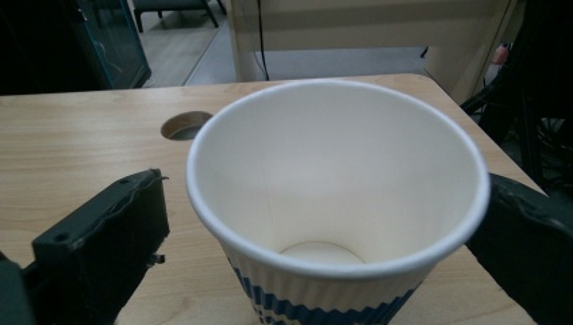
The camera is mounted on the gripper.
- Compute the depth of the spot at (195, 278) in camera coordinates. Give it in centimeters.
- 15.1cm.
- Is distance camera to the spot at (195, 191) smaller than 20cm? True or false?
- True.
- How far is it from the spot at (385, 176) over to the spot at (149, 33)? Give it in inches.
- 130.2in.
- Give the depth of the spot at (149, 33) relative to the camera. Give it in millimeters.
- 2846mm.
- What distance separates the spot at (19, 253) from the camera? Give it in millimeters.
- 167mm.
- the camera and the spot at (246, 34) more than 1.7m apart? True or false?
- False.
